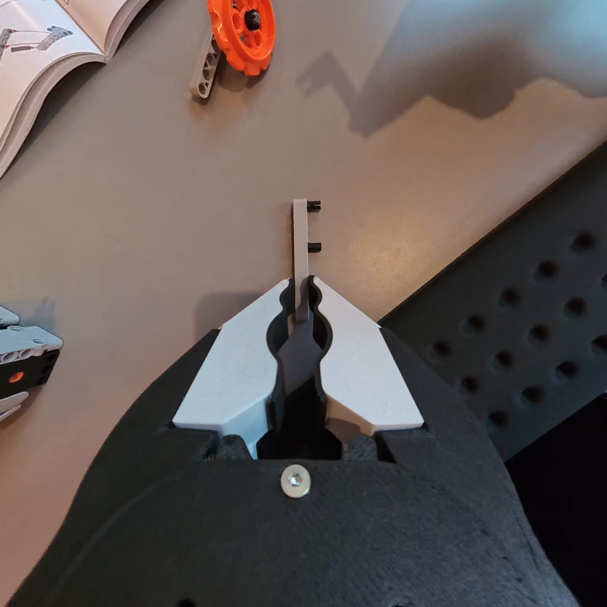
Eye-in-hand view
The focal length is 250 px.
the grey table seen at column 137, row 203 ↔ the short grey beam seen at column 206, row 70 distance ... 8.6 centimeters
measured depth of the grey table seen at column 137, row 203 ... 15.8 centimeters
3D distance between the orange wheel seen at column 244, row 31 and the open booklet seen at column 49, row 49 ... 10.8 centimeters
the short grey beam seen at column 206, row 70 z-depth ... 14.5 centimeters
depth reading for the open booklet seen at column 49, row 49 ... 13.8 centimeters
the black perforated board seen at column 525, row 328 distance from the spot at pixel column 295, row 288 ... 12.2 centimeters
